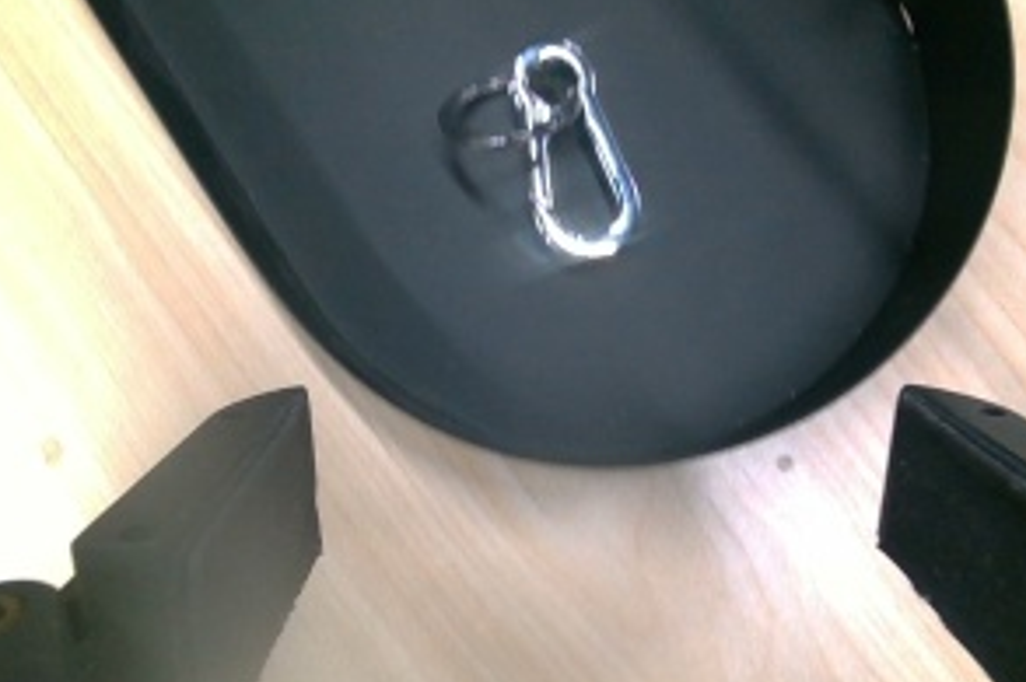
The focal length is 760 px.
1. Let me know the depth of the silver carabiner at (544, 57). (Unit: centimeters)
Close to 17.4 cm.
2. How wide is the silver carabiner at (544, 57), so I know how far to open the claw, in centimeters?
About 2.0 cm, judging by the image.
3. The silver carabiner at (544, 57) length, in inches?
Looks like 2.0 in.
